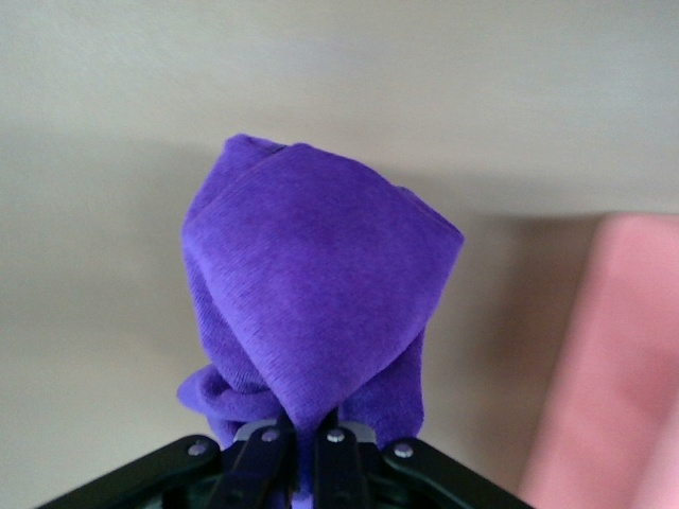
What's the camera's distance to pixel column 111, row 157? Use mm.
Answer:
235 mm
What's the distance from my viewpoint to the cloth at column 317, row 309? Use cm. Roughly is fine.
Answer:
13 cm
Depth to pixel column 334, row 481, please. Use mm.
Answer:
92 mm
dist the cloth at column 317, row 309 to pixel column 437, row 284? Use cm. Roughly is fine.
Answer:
5 cm
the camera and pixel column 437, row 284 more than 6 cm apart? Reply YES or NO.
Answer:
YES
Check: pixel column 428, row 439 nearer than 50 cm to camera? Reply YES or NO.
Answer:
YES
